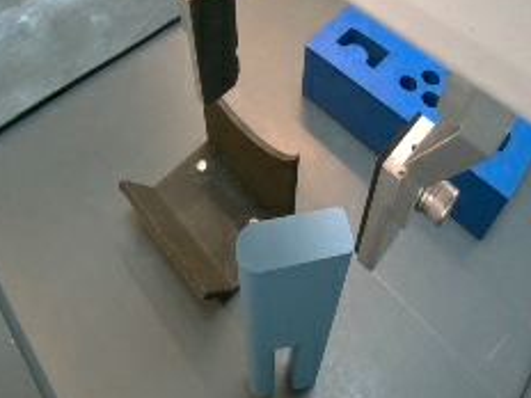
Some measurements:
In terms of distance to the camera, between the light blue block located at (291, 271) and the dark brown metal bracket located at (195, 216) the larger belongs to the dark brown metal bracket.
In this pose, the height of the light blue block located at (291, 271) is 0.151m.
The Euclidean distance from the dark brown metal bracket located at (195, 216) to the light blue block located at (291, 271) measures 0.199m.
